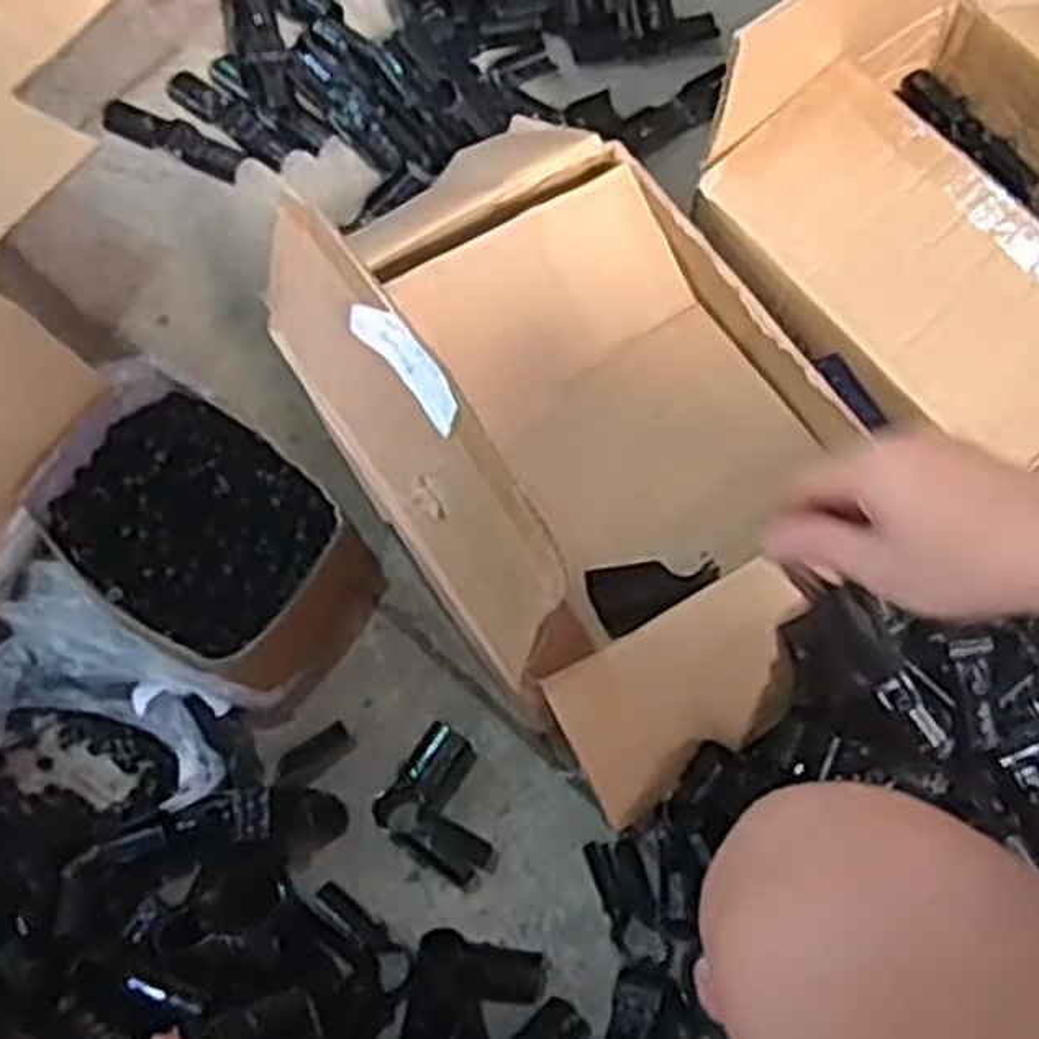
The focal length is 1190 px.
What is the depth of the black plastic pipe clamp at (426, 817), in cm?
80.7
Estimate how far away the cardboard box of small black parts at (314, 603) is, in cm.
85.2
